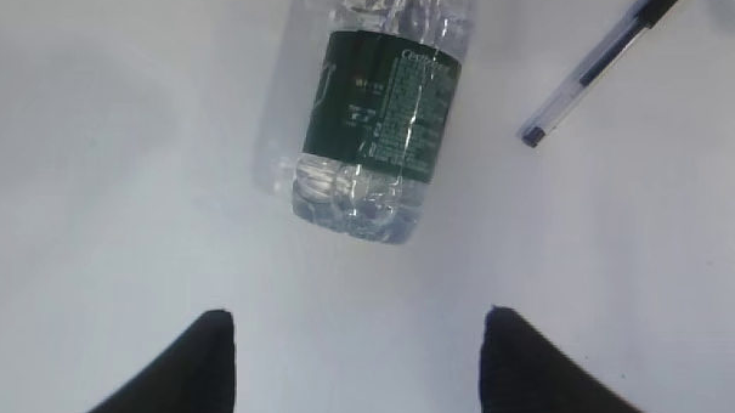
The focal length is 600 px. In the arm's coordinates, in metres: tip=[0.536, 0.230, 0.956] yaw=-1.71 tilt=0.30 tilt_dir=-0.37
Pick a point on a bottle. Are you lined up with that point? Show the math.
Bottle: at (383, 106)
Spot straight below the gripper: (327, 232)
Offset right in the picture ~ 0.019 m
Offset up in the picture ~ 0.058 m
Picture right, in the arm's axes = (cos(yaw), sin(yaw)) = (cos(-1.71), sin(-1.71)) = (-0.139, -0.990)
Picture up, in the arm's axes = (-sin(yaw), cos(yaw)) = (0.990, -0.139)
Move = offset right * picture right + offset up * picture up = 0.019 * (-0.139, -0.990) + 0.058 * (0.990, -0.139) = (0.055, -0.027) m
Target = tip + move = (0.536, 0.230) + (0.055, -0.027) = (0.591, 0.203) m
Length of the move = sqrt(0.055**2 + (-0.027)**2) = 0.061 m
Lined up (within 0.02 m)? 0.061 >= 0.02, so no
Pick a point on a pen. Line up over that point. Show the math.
Pen: at (638, 26)
Spot straight below the gripper: (327, 232)
Offset right in the picture ~ 0.154 m
Offset up in the picture ~ 0.104 m
Picture right, in the arm's axes = (cos(yaw), sin(yaw)) = (cos(-1.71), sin(-1.71)) = (-0.139, -0.990)
Picture up, in the arm's axes = (-sin(yaw), cos(yaw)) = (0.990, -0.139)
Move = offset right * picture right + offset up * picture up = 0.154 * (-0.139, -0.990) + 0.104 * (0.990, -0.139) = (0.082, -0.167) m
Target = tip + move = (0.536, 0.230) + (0.082, -0.167) = (0.618, 0.063) m
Length of the move = sqrt(0.082**2 + (-0.167)**2) = 0.186 m
Already lined up (within 0.02 m)? 0.186 >= 0.02, so no
